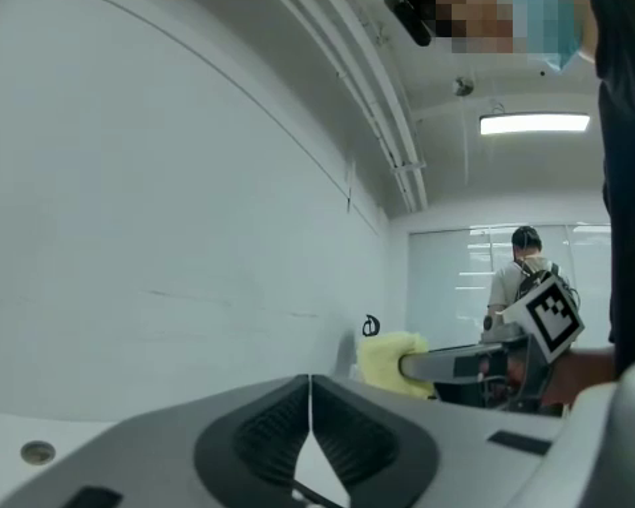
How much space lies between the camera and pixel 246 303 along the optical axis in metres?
0.85

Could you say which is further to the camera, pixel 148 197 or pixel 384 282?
pixel 384 282

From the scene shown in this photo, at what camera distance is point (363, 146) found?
7.787 ft

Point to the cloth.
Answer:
[391, 362]

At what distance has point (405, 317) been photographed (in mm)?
2364

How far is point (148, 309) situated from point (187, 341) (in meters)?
0.19

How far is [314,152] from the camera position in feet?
4.70

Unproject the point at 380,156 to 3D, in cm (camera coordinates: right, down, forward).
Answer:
(94.1, -147.9, 285.2)

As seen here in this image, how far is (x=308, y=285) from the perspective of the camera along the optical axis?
4.058 feet

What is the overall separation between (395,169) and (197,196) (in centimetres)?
197.6

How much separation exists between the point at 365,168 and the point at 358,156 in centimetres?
22.1

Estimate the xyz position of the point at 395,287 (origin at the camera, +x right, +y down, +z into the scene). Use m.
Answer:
(1.030, 0.435, 2.534)

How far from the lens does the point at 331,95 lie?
182.4 centimetres

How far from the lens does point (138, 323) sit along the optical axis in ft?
1.61

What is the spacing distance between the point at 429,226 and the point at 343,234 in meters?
1.60

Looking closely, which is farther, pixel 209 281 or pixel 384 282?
pixel 384 282

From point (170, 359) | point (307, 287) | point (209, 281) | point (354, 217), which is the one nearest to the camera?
point (170, 359)

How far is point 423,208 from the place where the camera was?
2.63 meters
